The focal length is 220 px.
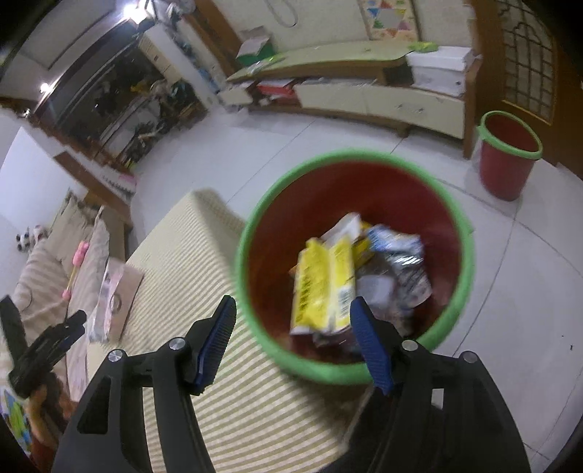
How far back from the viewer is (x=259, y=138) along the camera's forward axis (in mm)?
1416

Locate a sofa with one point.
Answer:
(47, 262)

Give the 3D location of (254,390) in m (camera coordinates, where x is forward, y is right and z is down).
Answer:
(0.191, -0.039, 0.150)

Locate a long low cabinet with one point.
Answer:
(364, 95)

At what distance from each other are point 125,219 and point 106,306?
1820 millimetres

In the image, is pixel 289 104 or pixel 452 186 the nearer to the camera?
pixel 452 186

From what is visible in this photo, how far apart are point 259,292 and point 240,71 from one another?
1.968 metres

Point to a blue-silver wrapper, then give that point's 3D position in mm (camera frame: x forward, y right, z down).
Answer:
[405,262], at (298, 165, 27)

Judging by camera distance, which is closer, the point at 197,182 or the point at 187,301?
the point at 187,301

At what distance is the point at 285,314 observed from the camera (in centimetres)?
27.1

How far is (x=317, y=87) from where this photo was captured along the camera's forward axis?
0.977 meters

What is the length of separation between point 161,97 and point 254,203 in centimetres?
268.4

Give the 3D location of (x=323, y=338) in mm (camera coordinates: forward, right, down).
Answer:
(248, 36, 112)

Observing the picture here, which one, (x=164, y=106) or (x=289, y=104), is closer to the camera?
(x=289, y=104)

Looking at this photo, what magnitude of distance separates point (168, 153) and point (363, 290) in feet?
9.566

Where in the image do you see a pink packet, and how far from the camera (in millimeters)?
(113, 291), 318 millimeters

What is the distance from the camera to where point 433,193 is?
206mm

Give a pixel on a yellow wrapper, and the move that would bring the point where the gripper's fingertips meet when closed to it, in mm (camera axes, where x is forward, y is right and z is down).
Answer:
(321, 287), offset (125, 32, 14)

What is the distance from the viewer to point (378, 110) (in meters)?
0.860

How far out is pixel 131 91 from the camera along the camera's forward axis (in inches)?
100.03

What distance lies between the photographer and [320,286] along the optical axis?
0.256 m

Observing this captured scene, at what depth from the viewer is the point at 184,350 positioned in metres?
0.068
